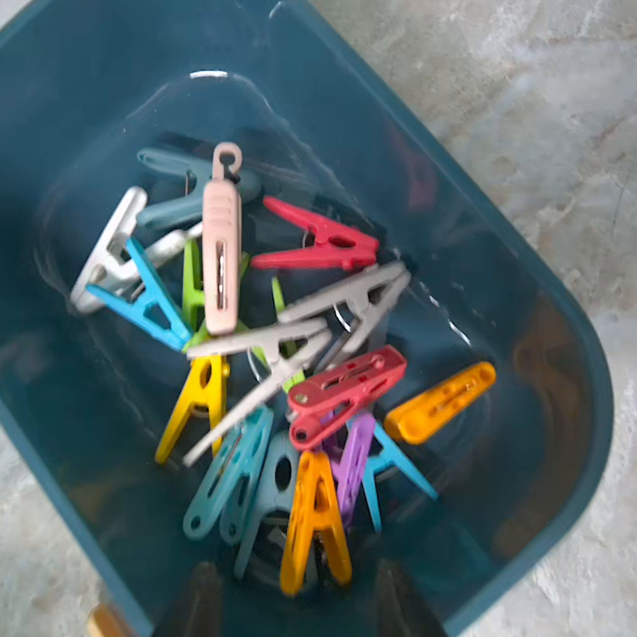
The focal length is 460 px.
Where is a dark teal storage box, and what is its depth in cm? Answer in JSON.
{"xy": [170, 46], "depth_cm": 21.1}
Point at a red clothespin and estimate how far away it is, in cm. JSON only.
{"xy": [337, 393], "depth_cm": 17.7}
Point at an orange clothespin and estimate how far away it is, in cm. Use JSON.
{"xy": [314, 514], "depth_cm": 17.9}
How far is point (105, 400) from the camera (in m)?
0.203
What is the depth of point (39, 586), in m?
0.207
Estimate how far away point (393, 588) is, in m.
0.085
